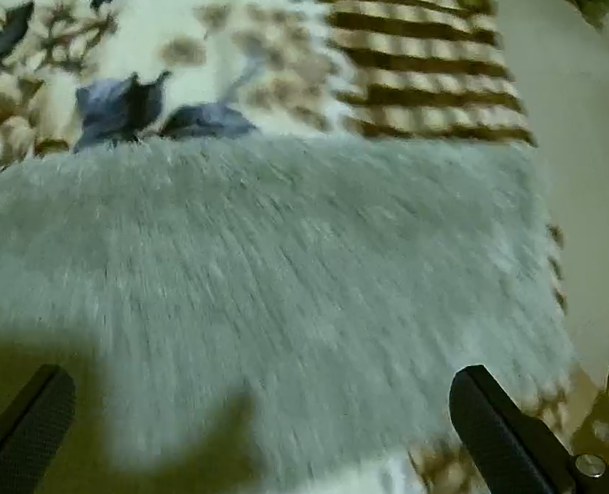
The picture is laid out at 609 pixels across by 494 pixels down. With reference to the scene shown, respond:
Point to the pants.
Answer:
(230, 255)

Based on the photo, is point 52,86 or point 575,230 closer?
point 52,86

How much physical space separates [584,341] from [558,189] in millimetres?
414

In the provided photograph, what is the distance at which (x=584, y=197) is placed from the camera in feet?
3.65

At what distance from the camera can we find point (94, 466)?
0.14m

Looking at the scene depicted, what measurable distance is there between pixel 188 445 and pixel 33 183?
0.383ft

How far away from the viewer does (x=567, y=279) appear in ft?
3.35

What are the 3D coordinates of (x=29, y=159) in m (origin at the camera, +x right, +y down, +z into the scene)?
(-0.104, -0.033, 0.145)

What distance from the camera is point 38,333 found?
0.14 m

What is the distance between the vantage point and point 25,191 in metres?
0.14

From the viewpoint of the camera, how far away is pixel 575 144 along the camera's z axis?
113.9 centimetres

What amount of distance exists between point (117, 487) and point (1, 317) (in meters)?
0.08

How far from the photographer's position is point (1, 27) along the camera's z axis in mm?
145

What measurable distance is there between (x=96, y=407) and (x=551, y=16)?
1.68 metres

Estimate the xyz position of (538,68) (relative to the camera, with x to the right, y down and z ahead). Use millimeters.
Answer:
(706, -519, 1125)

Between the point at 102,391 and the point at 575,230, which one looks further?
the point at 575,230

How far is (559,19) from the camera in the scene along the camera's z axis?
1.26 metres
